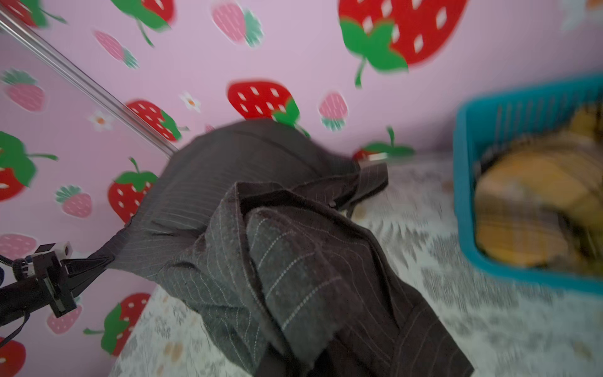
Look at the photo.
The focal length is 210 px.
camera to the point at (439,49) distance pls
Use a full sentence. The z-distance from the camera to the point at (439,49) is 12.5 inches.
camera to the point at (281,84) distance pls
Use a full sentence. The z-distance from the camera to the point at (281,84) is 17.9 inches.
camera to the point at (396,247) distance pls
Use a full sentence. The z-distance from the camera to the point at (396,247) is 15.0 inches.
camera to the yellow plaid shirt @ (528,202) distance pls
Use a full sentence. The z-distance from the camera to the yellow plaid shirt @ (528,202) is 9.1 inches.
